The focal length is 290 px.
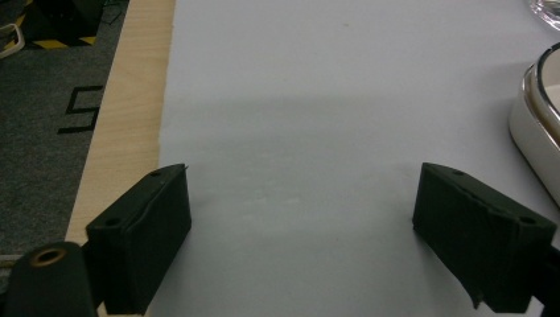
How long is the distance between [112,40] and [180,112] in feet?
4.09

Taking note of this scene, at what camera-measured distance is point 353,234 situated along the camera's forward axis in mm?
101

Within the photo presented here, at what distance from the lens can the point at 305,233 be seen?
10.1cm

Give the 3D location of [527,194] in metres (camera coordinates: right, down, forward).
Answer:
(0.092, 0.013, 0.106)

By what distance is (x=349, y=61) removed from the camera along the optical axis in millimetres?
142

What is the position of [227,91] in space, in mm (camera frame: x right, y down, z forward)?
(-24, -31, 134)

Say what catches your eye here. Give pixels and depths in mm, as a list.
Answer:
- pale blue mat (317, 99): 130 mm

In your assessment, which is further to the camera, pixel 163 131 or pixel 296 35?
pixel 296 35

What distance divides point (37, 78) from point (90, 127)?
1.112 feet

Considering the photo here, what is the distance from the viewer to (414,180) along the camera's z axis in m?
0.11

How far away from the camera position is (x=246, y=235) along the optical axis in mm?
101

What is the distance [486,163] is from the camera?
11.3 cm

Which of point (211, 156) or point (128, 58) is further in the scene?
point (128, 58)

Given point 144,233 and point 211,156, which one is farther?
point 211,156

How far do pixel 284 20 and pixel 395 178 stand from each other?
10.6 cm

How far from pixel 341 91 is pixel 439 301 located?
0.09 metres

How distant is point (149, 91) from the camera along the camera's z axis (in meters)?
0.16

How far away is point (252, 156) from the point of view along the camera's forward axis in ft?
0.38
